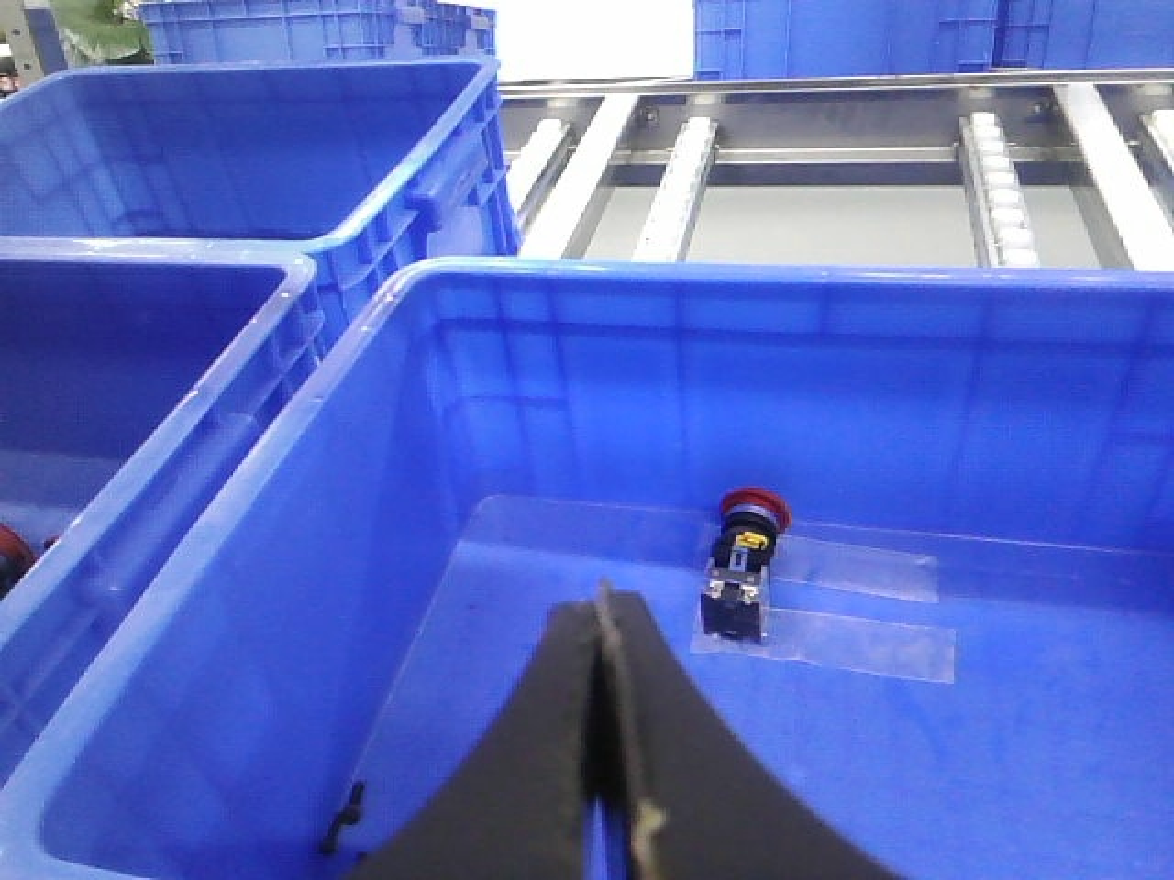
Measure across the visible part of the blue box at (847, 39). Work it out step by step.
Actual size ≈ 41.6 cm
Endpoints: (696, 39), (993, 39)
Size in pixels = 993 - 696 = 297 px
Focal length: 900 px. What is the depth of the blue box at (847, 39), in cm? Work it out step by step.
Distance from the camera = focal length · actual size / size in pixels = 900 · 41.6 / 297 = 126.1 cm
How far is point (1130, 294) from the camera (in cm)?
38.6
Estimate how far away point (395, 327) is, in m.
0.44
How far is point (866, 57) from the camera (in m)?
1.32
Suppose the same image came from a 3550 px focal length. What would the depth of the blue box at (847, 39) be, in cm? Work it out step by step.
Distance from the camera = focal length · actual size / size in pixels = 3550 · 41.6 / 297 = 497.2 cm
